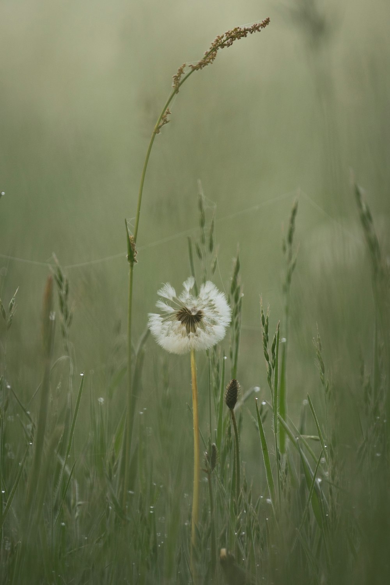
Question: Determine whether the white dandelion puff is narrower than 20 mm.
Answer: No

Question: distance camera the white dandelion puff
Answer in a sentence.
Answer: Relative to the camera, the white dandelion puff sits at a depth of 357 mm.

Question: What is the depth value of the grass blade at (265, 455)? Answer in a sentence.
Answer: The camera sees the grass blade at (265, 455) at a depth of 329 mm.

